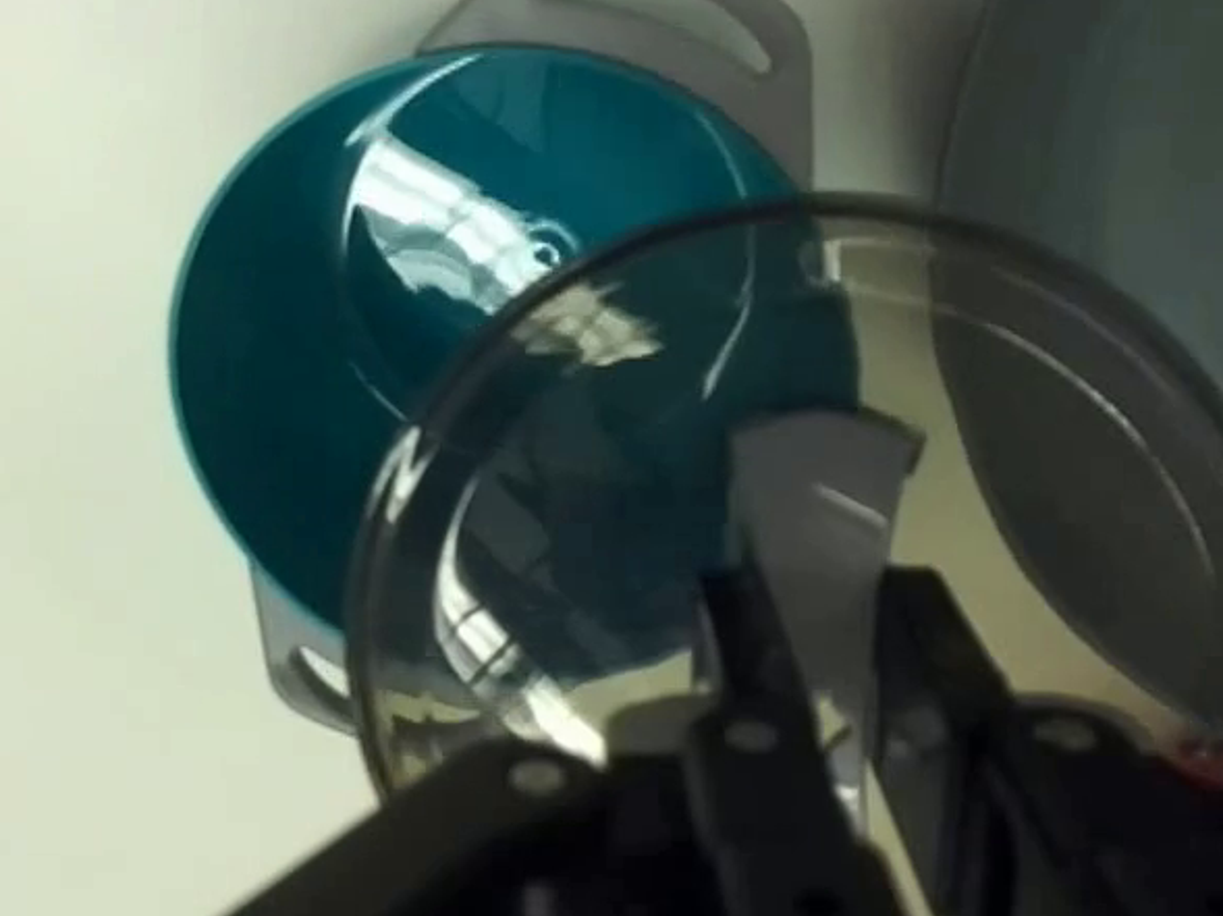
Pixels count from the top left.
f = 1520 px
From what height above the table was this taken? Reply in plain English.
It's 0.314 m up.
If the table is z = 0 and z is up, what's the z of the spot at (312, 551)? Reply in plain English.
Its height is 0.067 m.
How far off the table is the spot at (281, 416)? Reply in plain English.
Its height is 0.050 m.
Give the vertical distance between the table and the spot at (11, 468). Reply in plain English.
Its height is 0.000 m.
